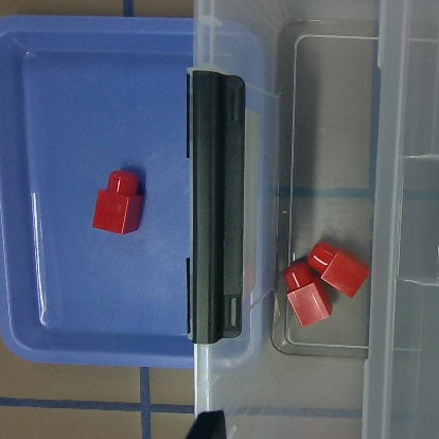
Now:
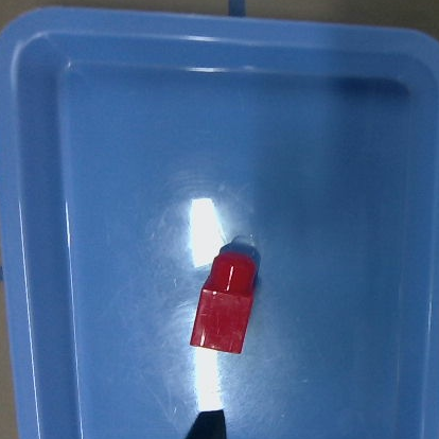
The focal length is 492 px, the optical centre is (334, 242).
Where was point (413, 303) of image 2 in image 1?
hidden
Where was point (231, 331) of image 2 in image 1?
[118, 218]
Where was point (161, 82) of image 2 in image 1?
[83, 61]
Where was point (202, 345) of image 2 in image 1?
[99, 227]
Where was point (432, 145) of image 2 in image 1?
hidden
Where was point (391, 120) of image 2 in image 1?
hidden
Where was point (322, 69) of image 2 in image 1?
[179, 49]
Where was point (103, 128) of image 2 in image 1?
[49, 92]
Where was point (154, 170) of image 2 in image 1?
[79, 118]
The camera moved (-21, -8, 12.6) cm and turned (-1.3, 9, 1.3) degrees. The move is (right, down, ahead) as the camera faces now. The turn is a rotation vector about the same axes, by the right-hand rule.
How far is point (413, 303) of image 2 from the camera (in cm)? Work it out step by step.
In image 1: hidden, so can't triangulate
Depth by eye ≈ 32.7 cm
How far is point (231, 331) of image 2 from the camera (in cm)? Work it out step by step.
In image 1: (118, 218)
Lens distortion: small
Corrected for the turn = (118, 218) rotated by (1.3, -9, -1.3) degrees = (17, 210)
Parallax in x = 17 - 231 = -214 px
Pixels from centre = 17 - 334 = -317 px
Depth = (focal length · move right - pixels from centre · move ahead) / parallax = (492 · (-21) - (-317) · 12.6) / (-214) = (-10332 - (-3994.2)) / (-214) = -6337.8 / (-214) = 29.6 cm
